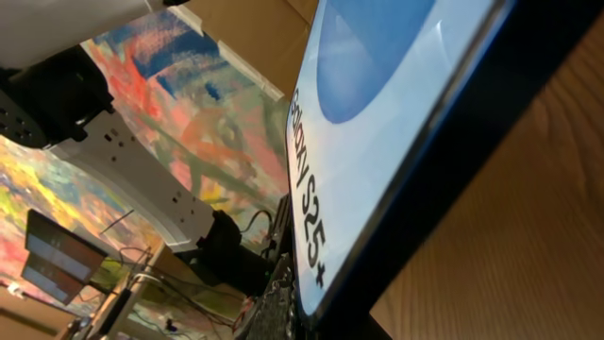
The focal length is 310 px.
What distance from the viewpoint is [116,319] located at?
1.337m

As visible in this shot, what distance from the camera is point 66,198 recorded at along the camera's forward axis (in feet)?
5.132

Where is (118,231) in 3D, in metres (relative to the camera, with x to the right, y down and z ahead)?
(-0.988, 0.346, 1.662)

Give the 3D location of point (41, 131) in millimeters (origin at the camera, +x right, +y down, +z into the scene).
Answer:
(-243, -35, 286)

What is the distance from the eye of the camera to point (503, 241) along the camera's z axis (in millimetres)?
258

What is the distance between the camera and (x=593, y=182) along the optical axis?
0.233 meters

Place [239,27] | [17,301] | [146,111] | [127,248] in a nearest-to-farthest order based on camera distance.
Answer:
[239,27] < [146,111] < [127,248] < [17,301]

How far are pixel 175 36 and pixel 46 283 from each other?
2.079m

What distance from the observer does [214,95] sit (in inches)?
38.08

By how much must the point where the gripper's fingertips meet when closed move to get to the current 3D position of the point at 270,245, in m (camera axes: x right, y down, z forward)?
(-0.051, 0.101, 0.449)

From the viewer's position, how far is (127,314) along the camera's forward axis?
139.0 centimetres

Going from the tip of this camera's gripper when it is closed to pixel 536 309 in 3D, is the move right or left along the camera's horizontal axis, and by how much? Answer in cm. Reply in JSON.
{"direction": "right", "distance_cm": 16.7}

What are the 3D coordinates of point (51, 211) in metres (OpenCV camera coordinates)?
(-1.369, 0.235, 1.674)

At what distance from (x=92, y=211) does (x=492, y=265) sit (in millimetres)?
1835

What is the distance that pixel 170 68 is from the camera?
3.060 ft

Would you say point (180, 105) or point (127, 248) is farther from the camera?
point (127, 248)

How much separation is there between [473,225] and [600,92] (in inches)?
6.34

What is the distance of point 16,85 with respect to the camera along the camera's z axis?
269 mm

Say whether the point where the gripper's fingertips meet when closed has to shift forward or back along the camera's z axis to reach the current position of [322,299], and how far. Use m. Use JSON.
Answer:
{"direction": "back", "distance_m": 0.032}

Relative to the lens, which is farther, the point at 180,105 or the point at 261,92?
the point at 180,105

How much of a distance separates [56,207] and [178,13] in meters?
1.433

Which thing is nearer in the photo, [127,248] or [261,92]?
[261,92]

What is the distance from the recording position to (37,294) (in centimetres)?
257.7

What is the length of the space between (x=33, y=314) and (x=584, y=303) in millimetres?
4144

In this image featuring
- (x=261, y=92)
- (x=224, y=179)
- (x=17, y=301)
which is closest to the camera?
(x=261, y=92)

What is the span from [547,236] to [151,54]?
101.0 cm

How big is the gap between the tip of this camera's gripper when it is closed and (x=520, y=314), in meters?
0.213
